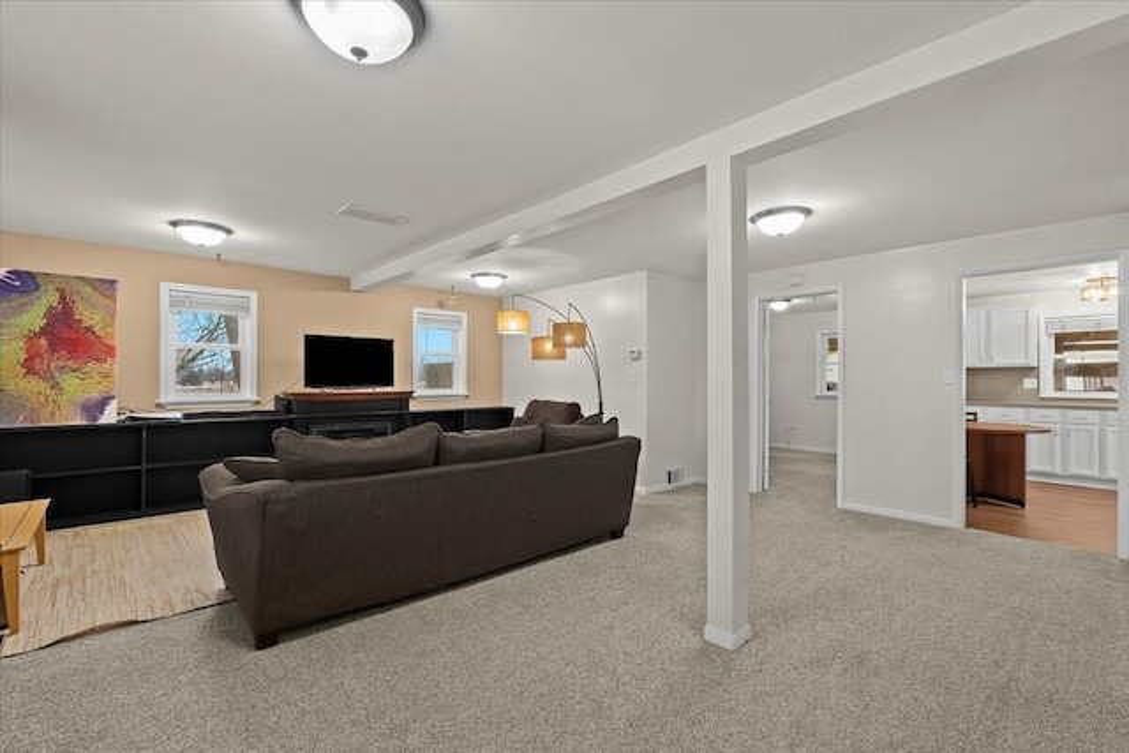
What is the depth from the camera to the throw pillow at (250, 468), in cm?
261.9
